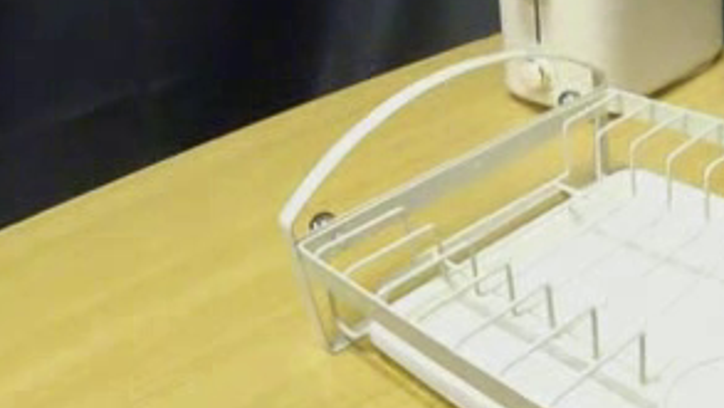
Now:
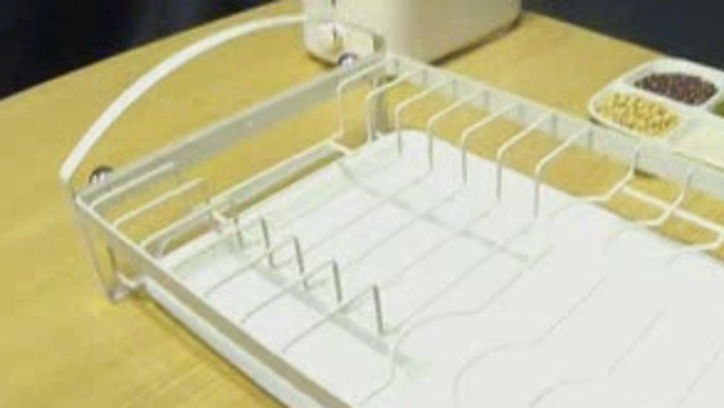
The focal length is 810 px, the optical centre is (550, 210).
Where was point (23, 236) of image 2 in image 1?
[229, 284]
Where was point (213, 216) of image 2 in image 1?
[441, 262]
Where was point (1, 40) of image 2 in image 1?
[182, 89]
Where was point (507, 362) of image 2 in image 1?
out of view
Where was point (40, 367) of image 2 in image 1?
out of view
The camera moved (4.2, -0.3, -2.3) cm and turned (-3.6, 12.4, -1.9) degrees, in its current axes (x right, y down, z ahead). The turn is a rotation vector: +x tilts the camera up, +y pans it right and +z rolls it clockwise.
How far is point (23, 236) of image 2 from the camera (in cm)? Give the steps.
In image 1: (229, 284)
Lens distortion: too large to triangulate
Depth by eye ≈ 42.5 cm
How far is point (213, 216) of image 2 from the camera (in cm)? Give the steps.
In image 1: (441, 262)
Lens distortion: too large to triangulate
Depth by eye ≈ 44.3 cm
